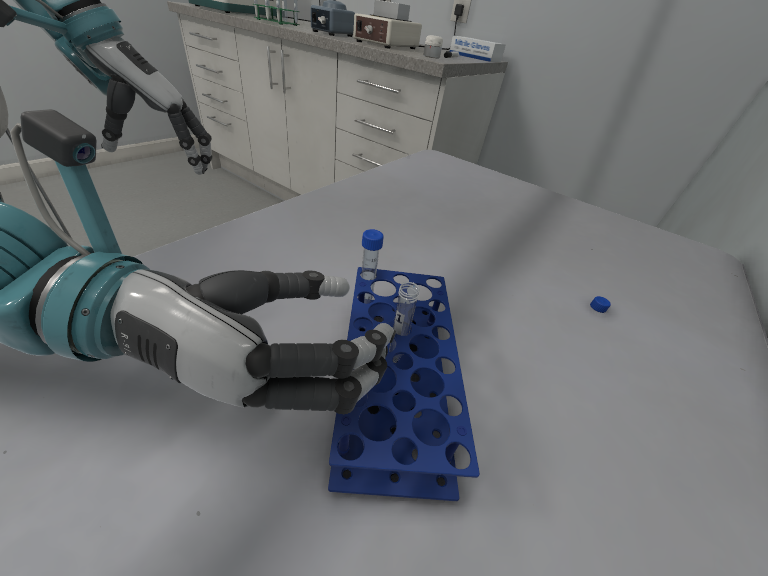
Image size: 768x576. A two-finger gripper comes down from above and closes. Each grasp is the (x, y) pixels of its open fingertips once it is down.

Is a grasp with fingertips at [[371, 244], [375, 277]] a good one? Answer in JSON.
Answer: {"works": true}

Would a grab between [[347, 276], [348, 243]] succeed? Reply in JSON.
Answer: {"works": false, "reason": "slips"}

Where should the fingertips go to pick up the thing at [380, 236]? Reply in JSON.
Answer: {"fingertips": [[350, 257], [390, 262]]}

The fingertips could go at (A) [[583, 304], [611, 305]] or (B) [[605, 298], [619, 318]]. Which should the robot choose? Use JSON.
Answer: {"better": "A", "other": "misses"}

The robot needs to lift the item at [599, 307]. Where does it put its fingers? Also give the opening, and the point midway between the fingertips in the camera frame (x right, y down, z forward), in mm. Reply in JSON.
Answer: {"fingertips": [[583, 298], [614, 315]], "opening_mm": 42, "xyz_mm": [292, 26, 441]}

